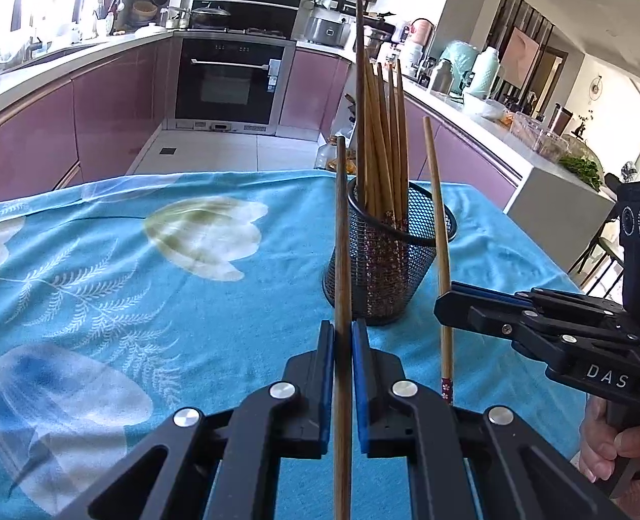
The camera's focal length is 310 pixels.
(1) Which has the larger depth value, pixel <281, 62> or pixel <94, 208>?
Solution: pixel <281, 62>
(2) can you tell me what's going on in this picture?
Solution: black grippers are working over a table with a blue floral cloth, one holding a wooden chopstick near a mesh cup of more sticks, with a purple kitchen behind.
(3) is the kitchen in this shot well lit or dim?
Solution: it's well lit, with bright light across the counters and table.
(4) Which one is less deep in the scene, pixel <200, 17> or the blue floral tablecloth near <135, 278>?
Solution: blue floral tablecloth near <135, 278>
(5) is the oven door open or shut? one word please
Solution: shut
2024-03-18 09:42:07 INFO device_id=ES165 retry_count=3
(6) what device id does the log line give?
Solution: it's ES165
